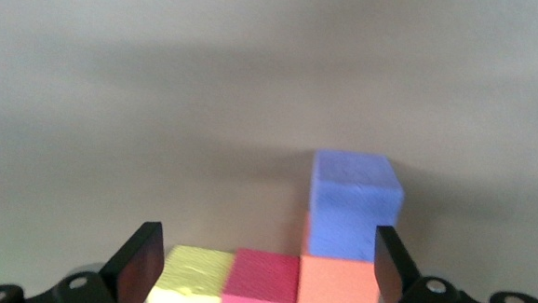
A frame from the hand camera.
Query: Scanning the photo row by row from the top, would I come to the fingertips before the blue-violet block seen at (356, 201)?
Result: no
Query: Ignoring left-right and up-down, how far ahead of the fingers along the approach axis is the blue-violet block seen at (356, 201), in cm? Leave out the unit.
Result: 8.2
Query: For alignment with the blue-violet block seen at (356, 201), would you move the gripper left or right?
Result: right
